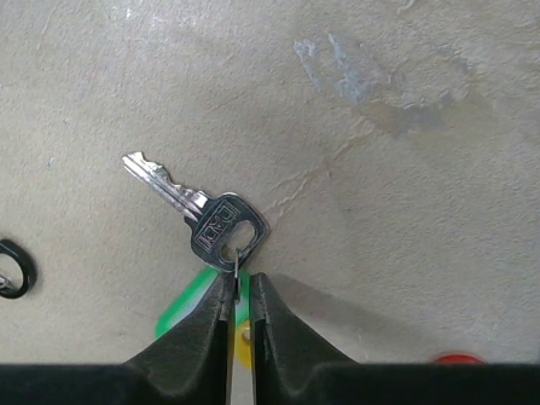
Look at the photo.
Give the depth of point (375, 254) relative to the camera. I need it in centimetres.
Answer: 14.6 cm.
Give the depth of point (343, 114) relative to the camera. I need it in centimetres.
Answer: 13.7 cm.
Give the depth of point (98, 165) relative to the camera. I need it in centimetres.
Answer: 16.1 cm.
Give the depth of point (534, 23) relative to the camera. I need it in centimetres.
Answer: 12.1 cm.
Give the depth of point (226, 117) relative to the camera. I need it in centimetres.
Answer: 14.6 cm.
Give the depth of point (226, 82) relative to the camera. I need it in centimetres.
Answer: 14.3 cm.
